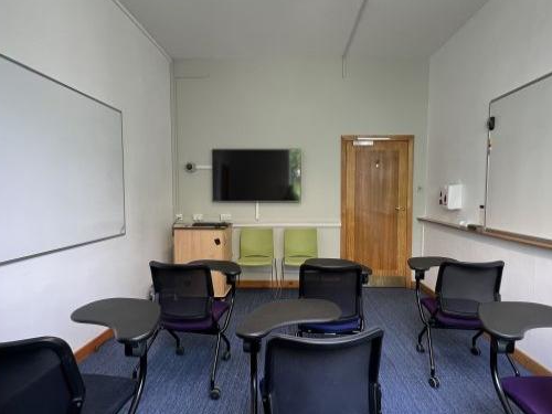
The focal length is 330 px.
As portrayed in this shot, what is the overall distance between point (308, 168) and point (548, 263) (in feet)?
9.63

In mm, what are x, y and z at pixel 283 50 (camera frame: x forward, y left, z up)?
(4396, -103, 2063)

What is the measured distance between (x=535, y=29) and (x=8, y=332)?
4.23 m

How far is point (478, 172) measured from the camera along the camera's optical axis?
330 centimetres

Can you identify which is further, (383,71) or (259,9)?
(383,71)

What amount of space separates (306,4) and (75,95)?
2285 millimetres

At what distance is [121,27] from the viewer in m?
3.38

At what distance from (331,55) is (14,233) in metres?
4.08

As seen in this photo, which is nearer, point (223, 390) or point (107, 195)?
point (223, 390)

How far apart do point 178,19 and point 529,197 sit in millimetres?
3775

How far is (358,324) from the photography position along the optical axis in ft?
7.67

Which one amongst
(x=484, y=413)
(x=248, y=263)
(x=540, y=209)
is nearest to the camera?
(x=484, y=413)

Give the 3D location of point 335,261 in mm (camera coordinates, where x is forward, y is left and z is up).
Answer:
(2574, -468, -427)

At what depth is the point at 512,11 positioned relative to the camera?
111 inches

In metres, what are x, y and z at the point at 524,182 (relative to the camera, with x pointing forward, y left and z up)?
(2.60, -2.01, 0.19)

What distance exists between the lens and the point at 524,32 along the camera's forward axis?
2.65 meters

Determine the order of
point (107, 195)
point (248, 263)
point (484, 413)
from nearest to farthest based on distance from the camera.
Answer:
point (484, 413)
point (107, 195)
point (248, 263)

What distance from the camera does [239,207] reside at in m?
4.70

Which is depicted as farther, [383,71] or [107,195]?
[383,71]

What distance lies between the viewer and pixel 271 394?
3.96ft

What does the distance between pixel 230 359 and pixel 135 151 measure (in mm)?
2352

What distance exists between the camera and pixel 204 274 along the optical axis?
2.28 m

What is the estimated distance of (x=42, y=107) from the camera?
2.29 meters
